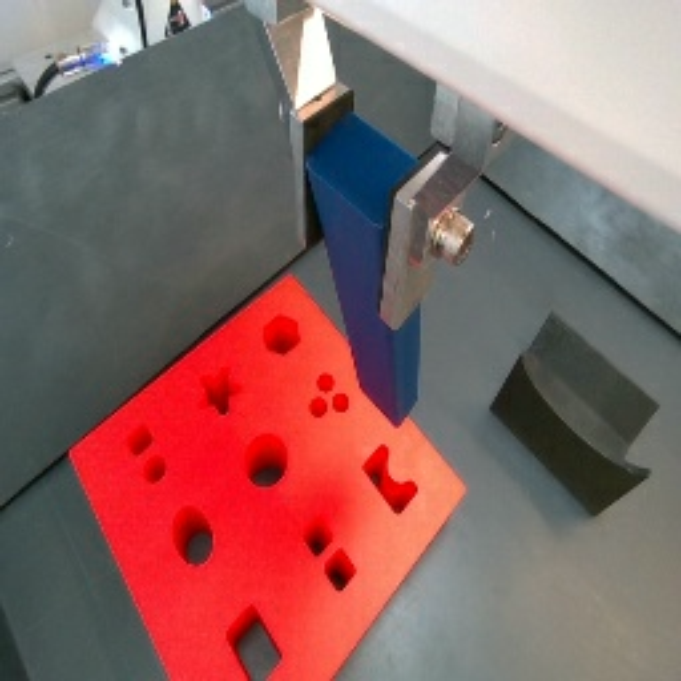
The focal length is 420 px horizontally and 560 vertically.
- does the spot at (x=472, y=469) sit further than 200 millimetres away from the lens
Return a boolean.
- True
- Which has the lower depth value, the spot at (x=466, y=445) or the spot at (x=142, y=602)?
- The spot at (x=142, y=602)
- how far behind the spot at (x=440, y=623), depth-wise, is the spot at (x=270, y=94) in mm?
- Approx. 112 millimetres
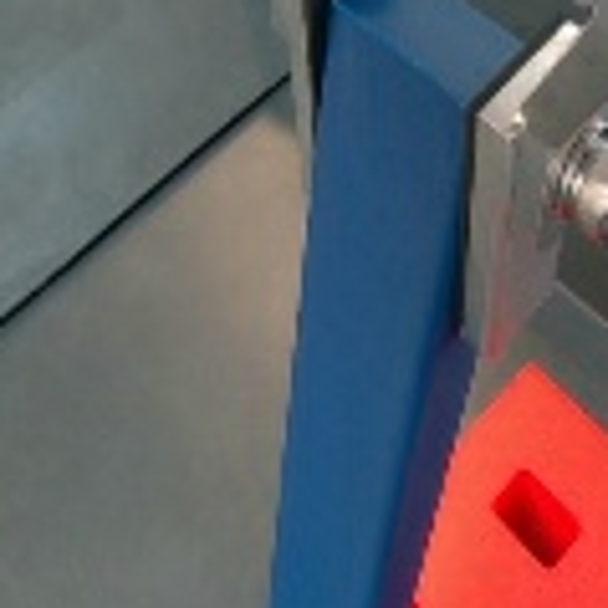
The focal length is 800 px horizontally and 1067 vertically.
- does the spot at (x=518, y=186) sit further than 80 millimetres away from the lens
Return a boolean.
- True
- Which has the lower depth value, the spot at (x=436, y=421) or the spot at (x=585, y=196)?
- The spot at (x=585, y=196)
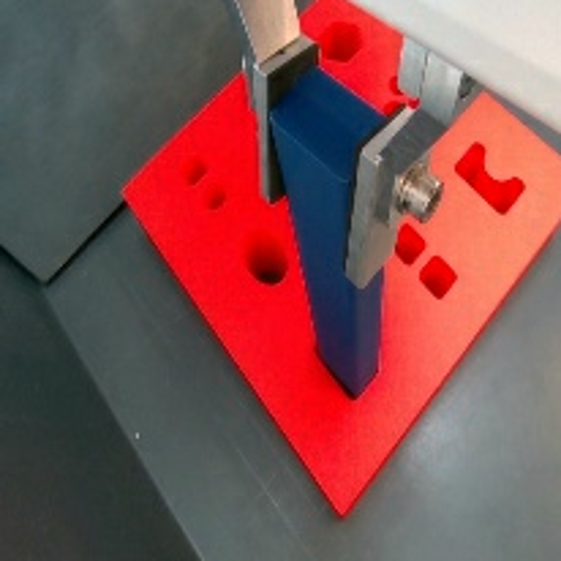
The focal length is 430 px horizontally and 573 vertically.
- does the spot at (x=153, y=537) sit further than 600 millimetres away from the lens
Return a boolean.
- False
- Which has the lower depth value, the spot at (x=385, y=494) or the spot at (x=178, y=379)?
- The spot at (x=385, y=494)
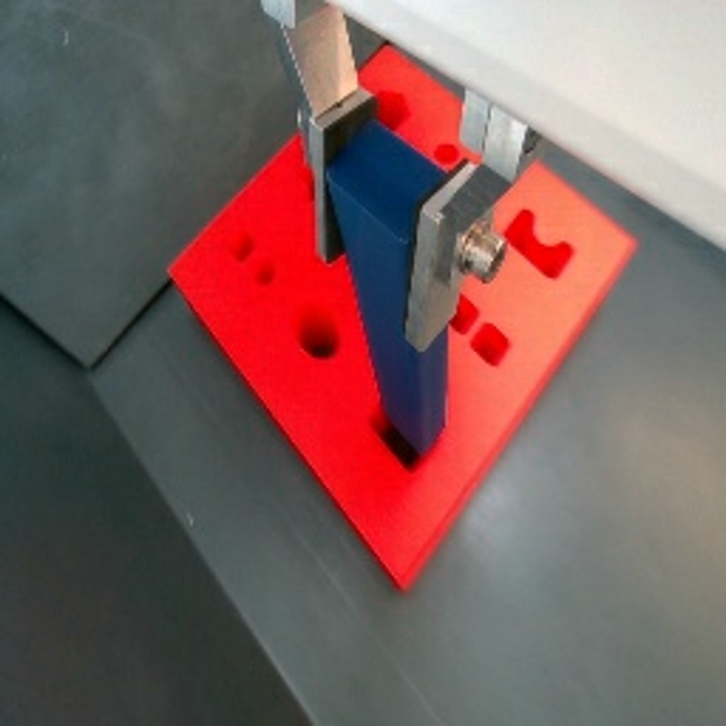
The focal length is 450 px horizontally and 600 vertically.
- does the spot at (x=460, y=534) sit further than 500 millimetres away from the lens
Return a boolean.
- False
- Which has the lower depth value, the spot at (x=418, y=276) or the spot at (x=361, y=423)?
- The spot at (x=418, y=276)
